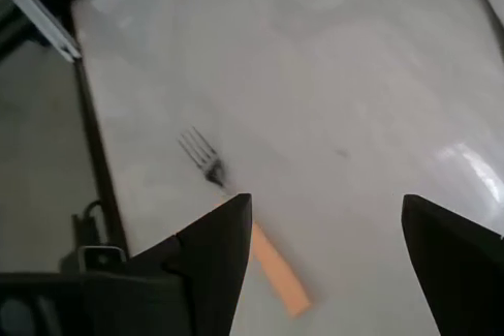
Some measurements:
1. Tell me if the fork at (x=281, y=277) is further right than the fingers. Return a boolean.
False
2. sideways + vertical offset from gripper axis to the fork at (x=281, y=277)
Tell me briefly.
Move the gripper 2.4 centimetres left and 12.7 centimetres down.
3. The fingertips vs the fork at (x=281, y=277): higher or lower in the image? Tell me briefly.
The fingertips are higher in the image.
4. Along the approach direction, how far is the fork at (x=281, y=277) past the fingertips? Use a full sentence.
The fingertips would draw level with the fork at (x=281, y=277) after a forward move of 11.4 centimetres.
